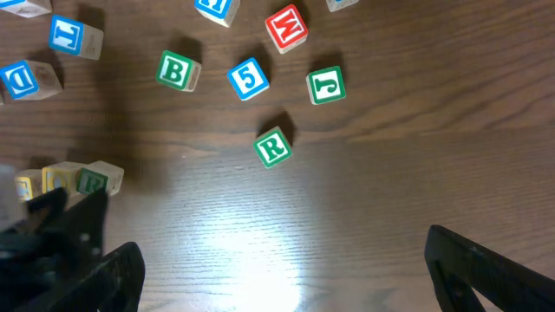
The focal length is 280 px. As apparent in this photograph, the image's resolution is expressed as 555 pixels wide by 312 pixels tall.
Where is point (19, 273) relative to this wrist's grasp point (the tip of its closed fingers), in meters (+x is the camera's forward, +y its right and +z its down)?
(0.094, -0.173, 0.046)

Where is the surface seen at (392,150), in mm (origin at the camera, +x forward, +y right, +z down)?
(304, 127, -5)

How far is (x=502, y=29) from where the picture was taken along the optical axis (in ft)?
0.914

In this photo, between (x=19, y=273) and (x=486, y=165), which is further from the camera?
(x=486, y=165)

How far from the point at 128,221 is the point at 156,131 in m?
0.114

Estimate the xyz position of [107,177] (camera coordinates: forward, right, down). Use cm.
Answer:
(28.7, -17.2, 2.3)

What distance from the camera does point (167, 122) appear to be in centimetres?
30.4

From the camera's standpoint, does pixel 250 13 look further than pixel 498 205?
No

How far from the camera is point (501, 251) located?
32.3 cm

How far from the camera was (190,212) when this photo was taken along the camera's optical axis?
323mm

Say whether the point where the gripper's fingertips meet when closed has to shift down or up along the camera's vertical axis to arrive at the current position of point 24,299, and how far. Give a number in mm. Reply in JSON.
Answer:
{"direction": "down", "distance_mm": 65}

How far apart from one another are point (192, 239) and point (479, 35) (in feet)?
1.237

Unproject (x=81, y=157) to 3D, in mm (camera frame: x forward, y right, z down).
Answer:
(314, -217, 3)

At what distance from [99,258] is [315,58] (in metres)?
0.274

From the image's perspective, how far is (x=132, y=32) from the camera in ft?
0.943

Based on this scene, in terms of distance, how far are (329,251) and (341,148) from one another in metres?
0.122

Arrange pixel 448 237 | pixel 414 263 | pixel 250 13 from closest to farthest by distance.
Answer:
pixel 448 237 → pixel 250 13 → pixel 414 263

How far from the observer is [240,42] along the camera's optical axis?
0.287 metres

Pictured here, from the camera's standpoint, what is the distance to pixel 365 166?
1.011 feet

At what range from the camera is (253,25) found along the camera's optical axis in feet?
0.930

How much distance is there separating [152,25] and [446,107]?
0.317 meters

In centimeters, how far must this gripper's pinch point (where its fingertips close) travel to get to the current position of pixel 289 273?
26.3

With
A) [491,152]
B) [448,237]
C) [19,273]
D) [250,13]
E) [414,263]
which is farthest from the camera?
[414,263]

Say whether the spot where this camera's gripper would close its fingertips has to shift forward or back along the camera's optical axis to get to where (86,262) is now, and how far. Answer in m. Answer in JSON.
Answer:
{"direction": "forward", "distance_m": 0.126}

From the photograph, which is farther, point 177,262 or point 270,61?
point 177,262

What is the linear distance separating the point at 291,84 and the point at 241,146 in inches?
3.33

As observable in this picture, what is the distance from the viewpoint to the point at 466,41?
0.282 m
